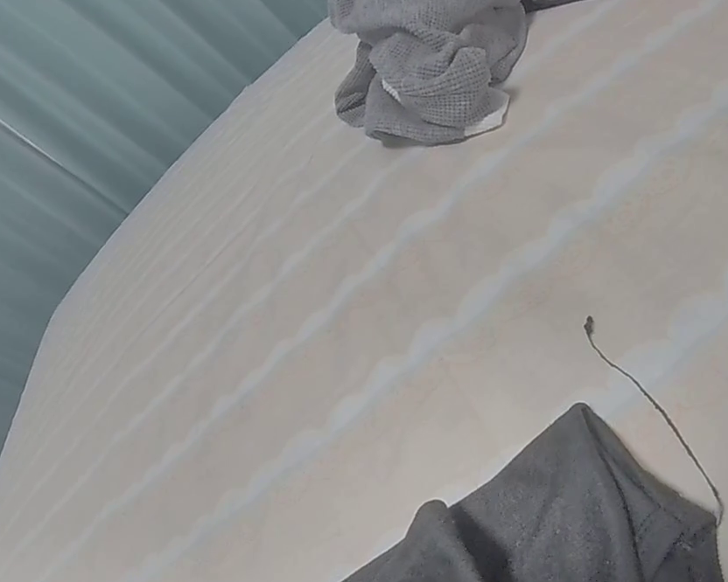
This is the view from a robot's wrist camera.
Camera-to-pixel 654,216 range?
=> 173 millimeters
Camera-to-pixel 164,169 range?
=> 1470 millimeters
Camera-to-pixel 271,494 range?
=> 208 millimeters
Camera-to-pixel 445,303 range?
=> 215 millimeters
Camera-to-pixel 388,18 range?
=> 295 millimeters
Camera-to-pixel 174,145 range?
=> 1431 millimeters
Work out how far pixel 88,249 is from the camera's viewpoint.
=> 1526 millimeters
